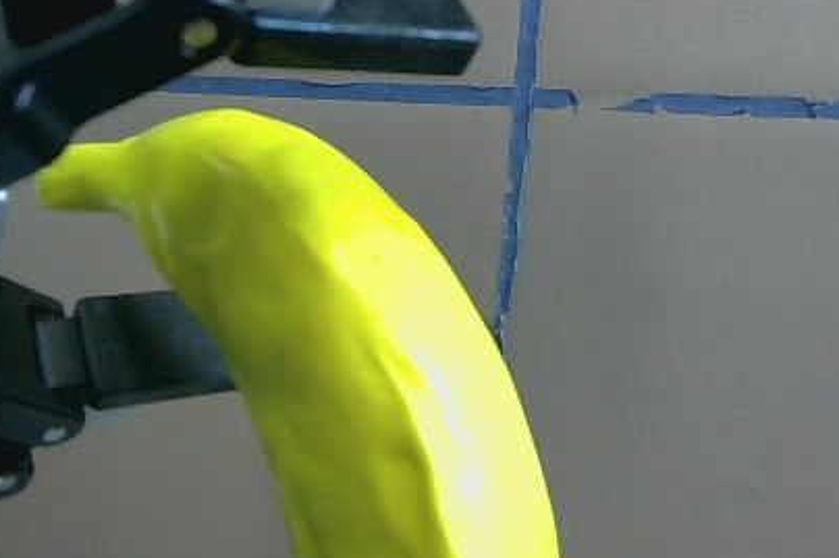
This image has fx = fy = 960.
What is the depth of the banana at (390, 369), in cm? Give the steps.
Physical size ≈ 3.7 cm
Endpoints: (263, 448), (480, 314)
Apparent size = √((480 − 263)² + (448 − 314)²) = 255 px
Depth = focal length × physical size ÷ apparent size = 960 × 3.7 ÷ 255 = 13.9 cm
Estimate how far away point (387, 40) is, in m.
0.146
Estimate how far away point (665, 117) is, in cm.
44.1
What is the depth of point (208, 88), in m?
0.504
